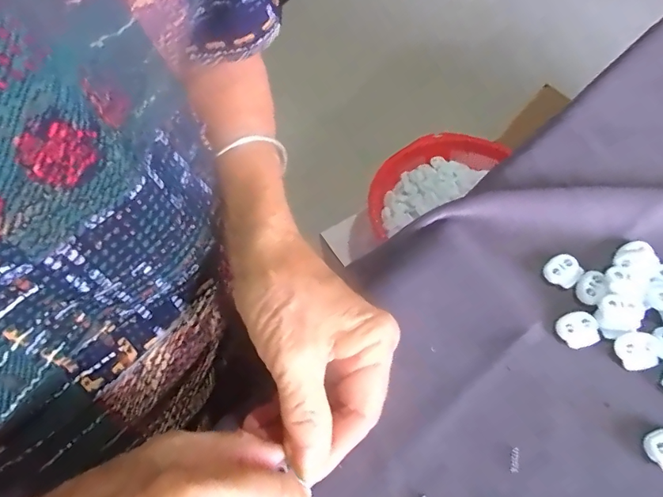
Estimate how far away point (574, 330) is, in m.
0.25
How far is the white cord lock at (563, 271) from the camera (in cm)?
27.7
